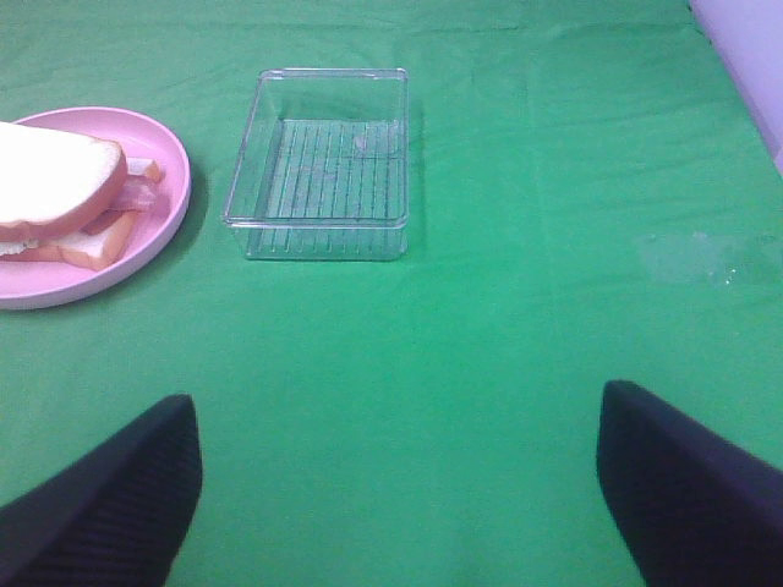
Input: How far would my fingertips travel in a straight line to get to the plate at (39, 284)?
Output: I'd put it at 41.0 centimeters.
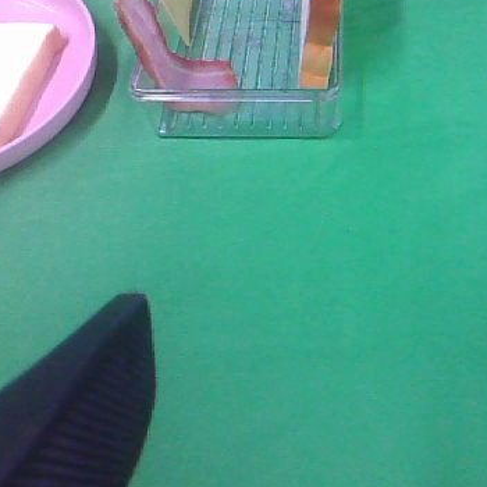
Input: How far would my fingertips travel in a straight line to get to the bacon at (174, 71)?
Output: I'd put it at 37.6 centimeters.
